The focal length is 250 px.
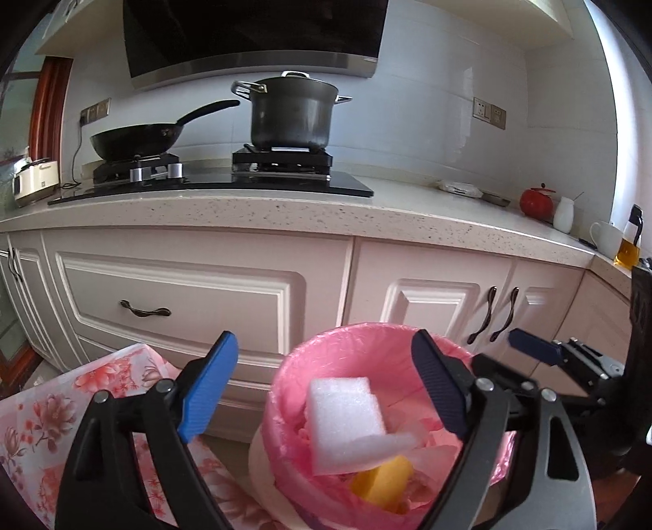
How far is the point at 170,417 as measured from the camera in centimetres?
6.2

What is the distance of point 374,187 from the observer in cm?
50.5

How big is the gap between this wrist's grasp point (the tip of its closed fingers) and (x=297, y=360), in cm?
11.9

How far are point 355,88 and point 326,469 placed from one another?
0.93 meters

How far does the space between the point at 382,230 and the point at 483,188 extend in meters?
0.82

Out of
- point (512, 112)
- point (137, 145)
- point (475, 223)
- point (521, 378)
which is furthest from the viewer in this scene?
point (512, 112)

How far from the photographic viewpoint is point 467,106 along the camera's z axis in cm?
69.0

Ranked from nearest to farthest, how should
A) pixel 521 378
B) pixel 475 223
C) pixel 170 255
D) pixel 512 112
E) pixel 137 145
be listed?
pixel 521 378
pixel 475 223
pixel 170 255
pixel 137 145
pixel 512 112

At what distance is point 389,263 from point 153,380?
14.08 inches

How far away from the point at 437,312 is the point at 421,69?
2.762 feet

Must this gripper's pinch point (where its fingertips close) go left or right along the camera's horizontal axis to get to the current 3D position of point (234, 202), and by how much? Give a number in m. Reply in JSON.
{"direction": "left", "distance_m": 0.106}

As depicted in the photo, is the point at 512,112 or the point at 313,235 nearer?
the point at 313,235

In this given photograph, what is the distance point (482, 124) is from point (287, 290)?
3.135ft

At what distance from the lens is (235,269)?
0.35m

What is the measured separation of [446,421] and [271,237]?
28.8 cm

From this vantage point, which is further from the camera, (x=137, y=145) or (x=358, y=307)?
(x=137, y=145)

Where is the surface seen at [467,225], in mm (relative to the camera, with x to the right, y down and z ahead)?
(189, -57, 292)

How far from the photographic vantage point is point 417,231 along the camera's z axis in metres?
0.29

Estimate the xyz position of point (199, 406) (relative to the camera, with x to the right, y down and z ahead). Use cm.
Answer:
(-4.8, 5.3, 7.7)

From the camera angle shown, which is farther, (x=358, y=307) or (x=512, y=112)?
(x=512, y=112)

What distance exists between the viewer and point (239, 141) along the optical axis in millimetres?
764

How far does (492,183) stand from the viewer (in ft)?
2.66

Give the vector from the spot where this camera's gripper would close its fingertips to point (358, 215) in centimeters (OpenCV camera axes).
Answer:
(4.0, -9.6, 15.7)

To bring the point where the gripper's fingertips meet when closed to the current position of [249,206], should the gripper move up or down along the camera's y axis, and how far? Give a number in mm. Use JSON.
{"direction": "up", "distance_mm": 107}

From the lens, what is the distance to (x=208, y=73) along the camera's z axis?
0.59 meters

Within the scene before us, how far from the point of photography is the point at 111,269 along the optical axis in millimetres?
348

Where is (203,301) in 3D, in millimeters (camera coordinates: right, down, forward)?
(-196, 53, 371)
